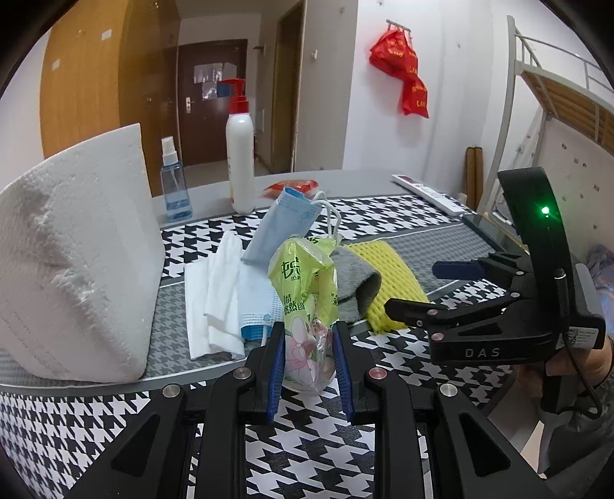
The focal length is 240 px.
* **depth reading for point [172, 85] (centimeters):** 200.7
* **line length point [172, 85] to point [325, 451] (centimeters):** 361.3
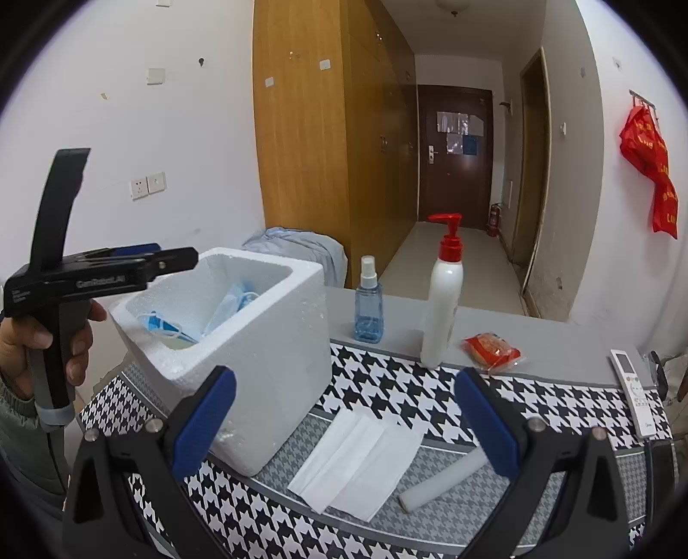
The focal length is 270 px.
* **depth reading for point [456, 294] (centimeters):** 28.1
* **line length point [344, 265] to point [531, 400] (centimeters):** 125.3
